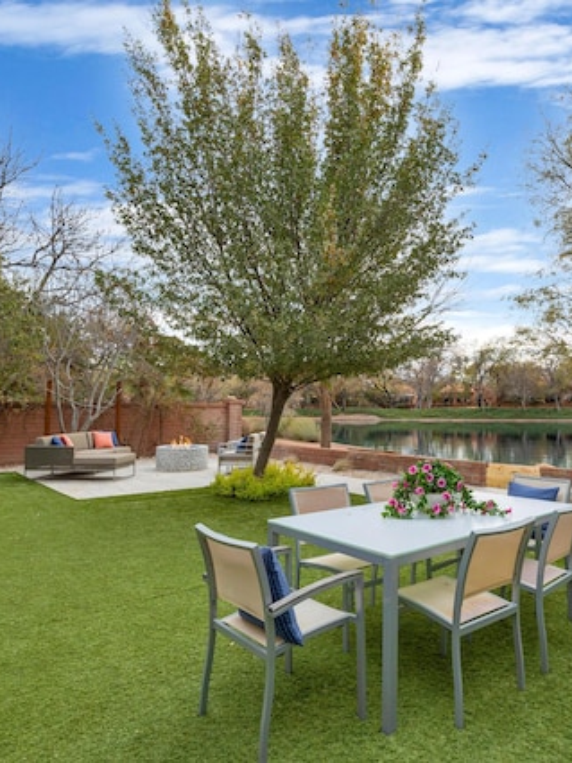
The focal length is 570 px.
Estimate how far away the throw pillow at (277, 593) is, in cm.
221.7
